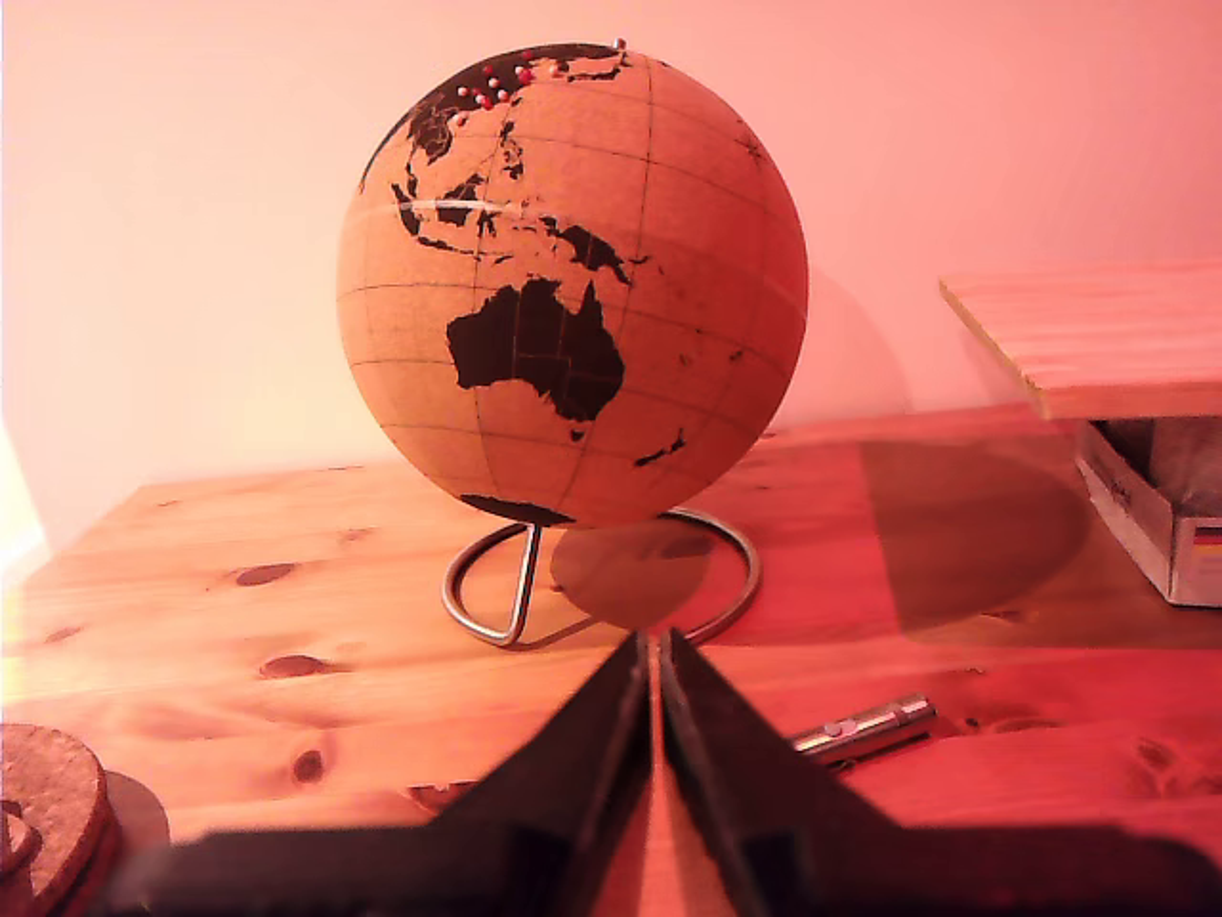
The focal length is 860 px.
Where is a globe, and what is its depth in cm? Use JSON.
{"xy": [573, 289], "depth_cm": 36.8}
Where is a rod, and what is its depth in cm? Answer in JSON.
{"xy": [867, 728], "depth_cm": 37.7}
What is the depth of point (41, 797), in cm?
36.6
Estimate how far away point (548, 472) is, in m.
0.412
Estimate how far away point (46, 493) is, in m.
0.791
